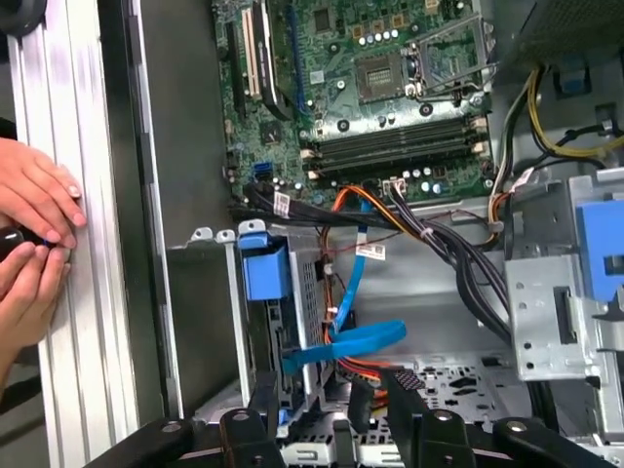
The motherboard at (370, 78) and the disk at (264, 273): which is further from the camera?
The motherboard
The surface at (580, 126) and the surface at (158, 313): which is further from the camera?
The surface at (580, 126)
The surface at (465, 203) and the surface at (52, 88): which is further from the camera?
The surface at (52, 88)
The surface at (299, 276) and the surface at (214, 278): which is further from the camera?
The surface at (214, 278)
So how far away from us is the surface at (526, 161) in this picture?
333 mm
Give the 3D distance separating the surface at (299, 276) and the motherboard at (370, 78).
217 mm
